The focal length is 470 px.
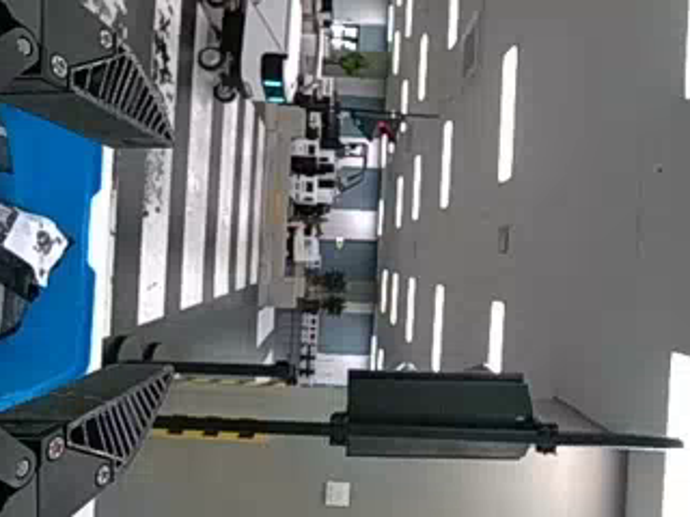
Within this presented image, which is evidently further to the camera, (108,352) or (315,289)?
(315,289)

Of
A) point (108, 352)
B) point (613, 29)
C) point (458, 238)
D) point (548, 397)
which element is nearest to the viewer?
point (108, 352)

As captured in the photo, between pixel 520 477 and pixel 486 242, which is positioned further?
pixel 486 242

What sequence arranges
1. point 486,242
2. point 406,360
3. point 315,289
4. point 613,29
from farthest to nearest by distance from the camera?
point 315,289
point 406,360
point 486,242
point 613,29

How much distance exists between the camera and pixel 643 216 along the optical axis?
248.9cm

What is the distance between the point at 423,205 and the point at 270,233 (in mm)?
2782

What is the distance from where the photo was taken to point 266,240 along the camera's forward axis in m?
7.338

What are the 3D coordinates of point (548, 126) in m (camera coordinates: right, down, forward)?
(1.612, -1.053, 3.711)

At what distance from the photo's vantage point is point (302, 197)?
991.8 cm

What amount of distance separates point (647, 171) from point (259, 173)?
15.951ft

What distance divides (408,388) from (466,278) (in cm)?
400.5

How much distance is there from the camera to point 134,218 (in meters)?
2.491

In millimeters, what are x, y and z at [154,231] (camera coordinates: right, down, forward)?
(-1146, -162, 2772)

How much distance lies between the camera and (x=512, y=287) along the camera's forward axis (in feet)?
14.103

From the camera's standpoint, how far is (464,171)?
5.964 m

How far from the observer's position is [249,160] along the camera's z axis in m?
5.544

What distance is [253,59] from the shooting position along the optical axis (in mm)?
3481

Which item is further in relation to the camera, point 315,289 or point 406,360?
point 315,289

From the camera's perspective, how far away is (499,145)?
188.36 inches

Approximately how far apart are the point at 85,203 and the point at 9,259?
12.5 cm

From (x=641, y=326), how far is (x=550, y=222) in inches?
51.28

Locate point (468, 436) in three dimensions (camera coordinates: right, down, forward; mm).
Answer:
(458, 660, 1735)

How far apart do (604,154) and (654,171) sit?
514mm
